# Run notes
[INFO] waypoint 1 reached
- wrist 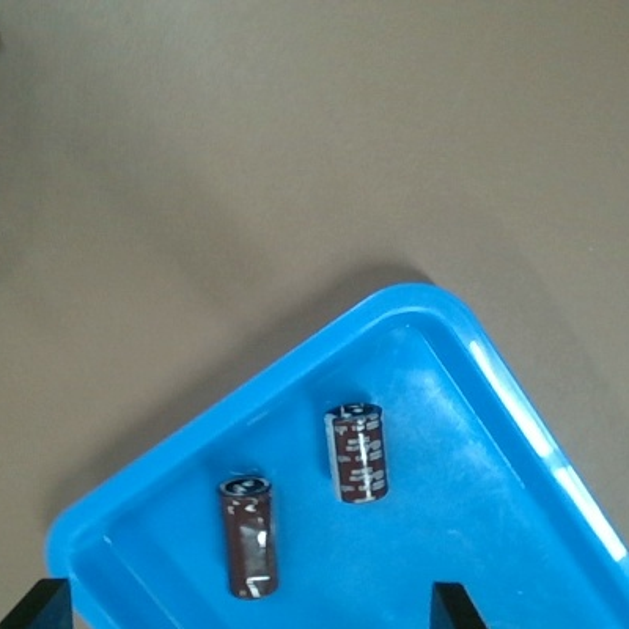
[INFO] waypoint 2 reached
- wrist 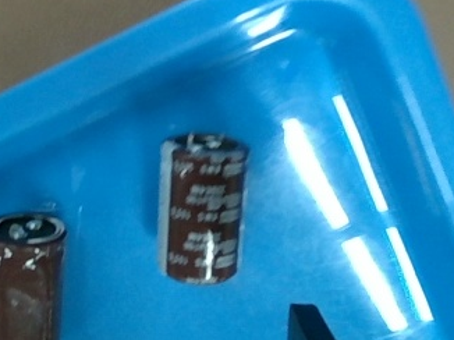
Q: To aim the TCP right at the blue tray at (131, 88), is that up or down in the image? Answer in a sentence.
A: Per the wrist feed, pointing the jaws at the blue tray at (131, 88) needs a move up.
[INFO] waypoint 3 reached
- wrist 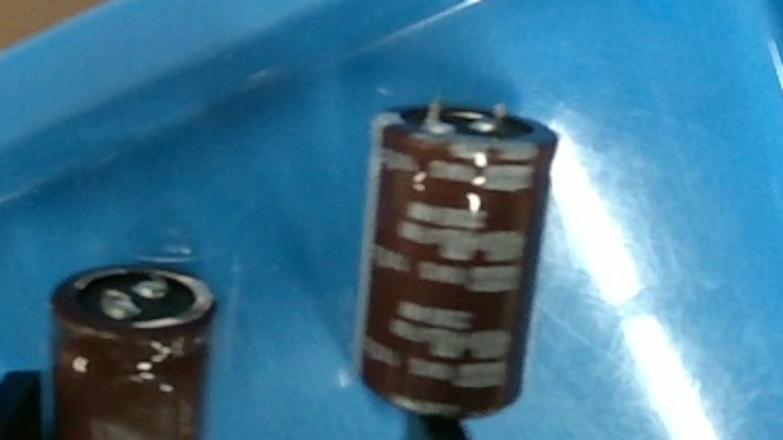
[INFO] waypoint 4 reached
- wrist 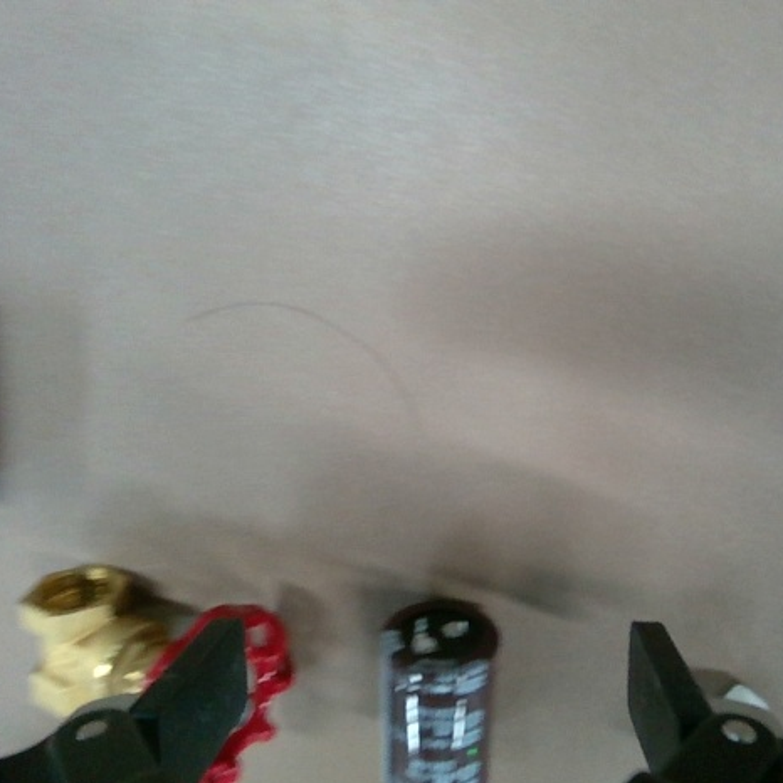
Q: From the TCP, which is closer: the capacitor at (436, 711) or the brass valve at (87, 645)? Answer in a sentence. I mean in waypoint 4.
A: From the fingertips, the nearer of the capacitor at (436, 711) and the brass valve at (87, 645) is the capacitor.
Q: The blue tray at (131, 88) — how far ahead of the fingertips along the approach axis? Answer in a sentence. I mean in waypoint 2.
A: The fingertips would draw level with the blue tray at (131, 88) after a forward move of 1.5 centimetres.
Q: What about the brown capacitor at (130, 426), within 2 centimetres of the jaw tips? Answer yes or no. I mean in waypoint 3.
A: no
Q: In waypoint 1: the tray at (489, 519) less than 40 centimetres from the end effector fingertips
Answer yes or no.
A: yes
